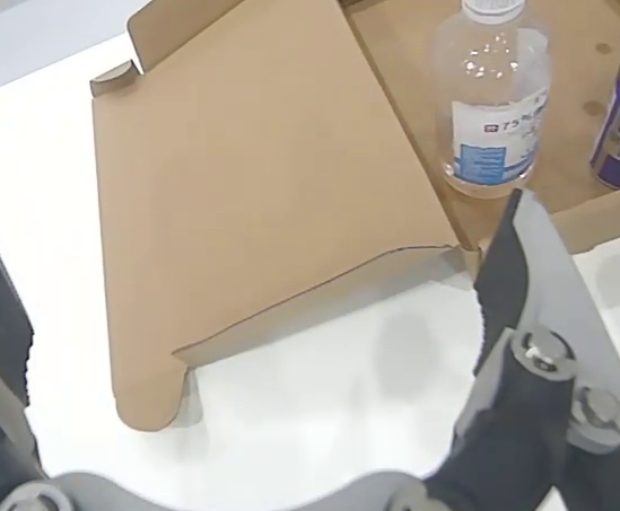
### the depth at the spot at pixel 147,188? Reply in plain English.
Approximately 459 mm.

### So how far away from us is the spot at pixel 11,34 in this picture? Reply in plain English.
Approximately 1903 mm.

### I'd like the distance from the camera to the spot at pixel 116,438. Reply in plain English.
That's 400 mm.

